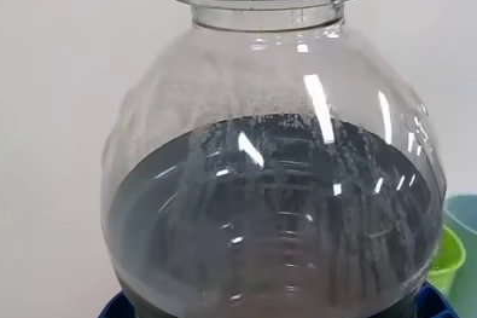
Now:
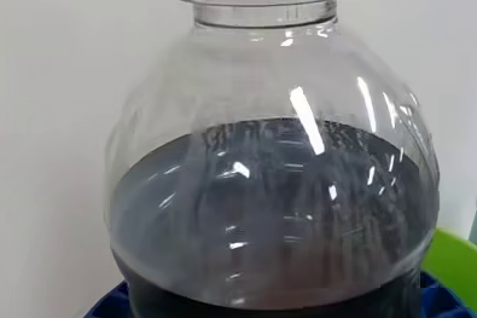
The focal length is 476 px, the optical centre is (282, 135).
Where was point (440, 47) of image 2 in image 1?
[426, 87]
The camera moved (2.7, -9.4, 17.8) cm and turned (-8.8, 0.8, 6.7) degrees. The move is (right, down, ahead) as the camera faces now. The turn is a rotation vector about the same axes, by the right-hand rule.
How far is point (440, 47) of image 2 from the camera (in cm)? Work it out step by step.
Same point in image 1: (426, 87)
Lens distortion: small
Corrected for the turn = (426, 87) rotated by (8.8, -0.8, -6.7) degrees = (412, -5)
Shift in y = -5 − 47 = -52 px
Pixels from centre = -5 − 135 = -140 px
Depth = (focal length × move down − pixels from centre × move ahead) / shift = (476 × (-9.4) − (-140) × 17.8) / (-52) = (-4474.4 − (-2492)) / (-52) = -1982.4 / (-52) = 38.1 cm
